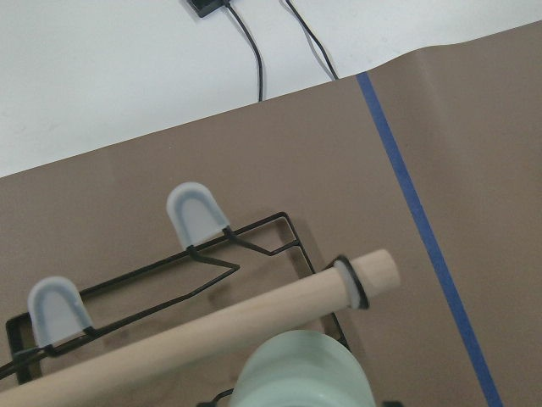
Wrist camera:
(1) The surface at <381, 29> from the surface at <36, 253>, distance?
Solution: Approximately 443 millimetres
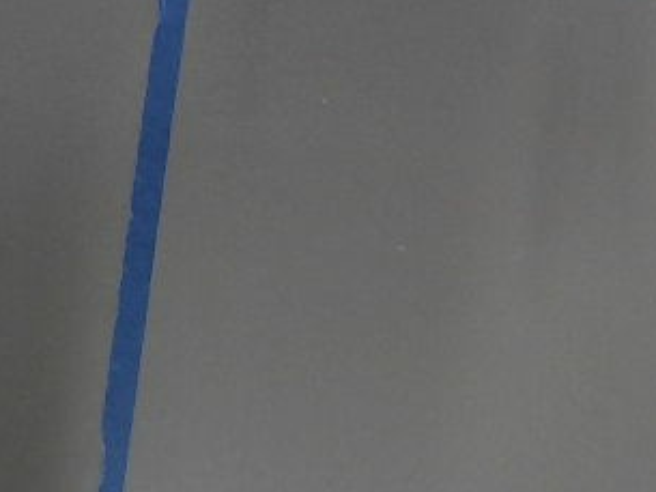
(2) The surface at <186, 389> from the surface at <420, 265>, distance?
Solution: Approximately 89 millimetres
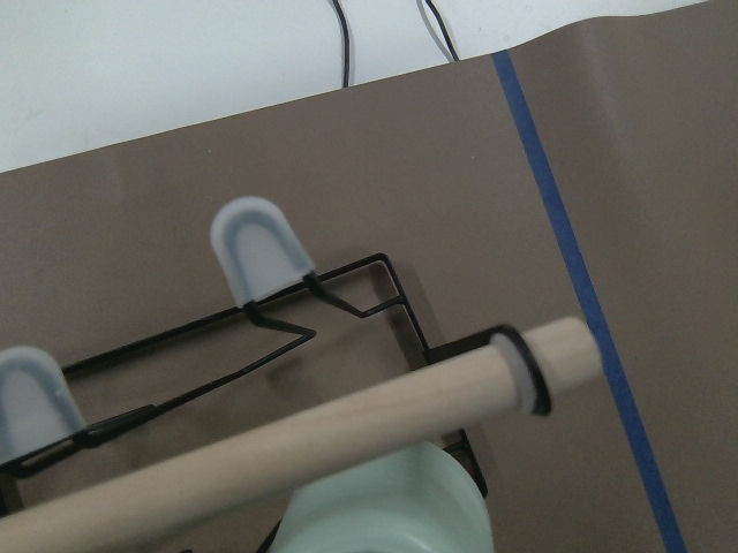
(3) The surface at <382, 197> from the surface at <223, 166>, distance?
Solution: Approximately 92 millimetres
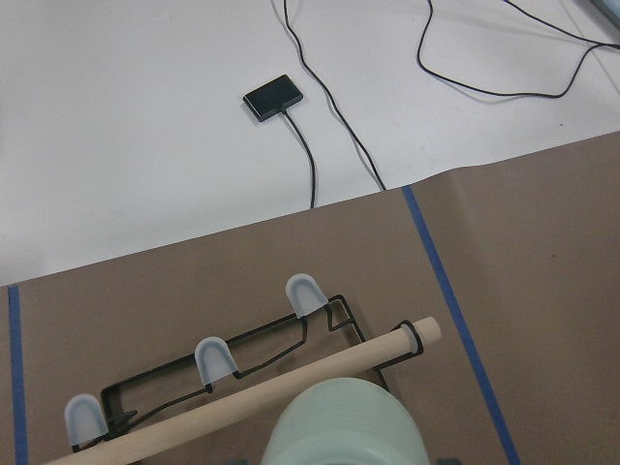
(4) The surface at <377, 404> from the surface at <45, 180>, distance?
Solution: Approximately 570 millimetres
